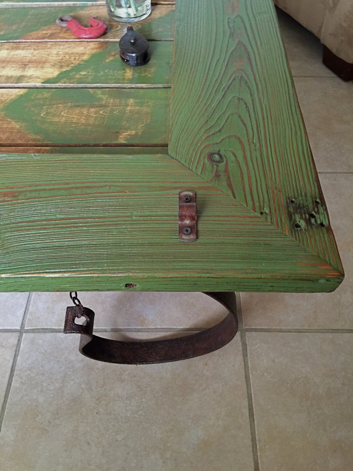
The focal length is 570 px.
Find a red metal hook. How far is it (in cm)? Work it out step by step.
Pixel: (82, 29)
Edge pixels: (56, 21), (105, 31)
Span in the image = sqrt((105 - 56)**2 + (31 - 21)**2) = 50 px
Actual span ~ 9.5 cm
Distance from the camera = focal length * actual span / span in the image = 570 * 9.5 / 50 = 108.3 cm
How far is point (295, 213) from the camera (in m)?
0.80
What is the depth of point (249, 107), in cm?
90.2
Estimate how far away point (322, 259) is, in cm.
76.7
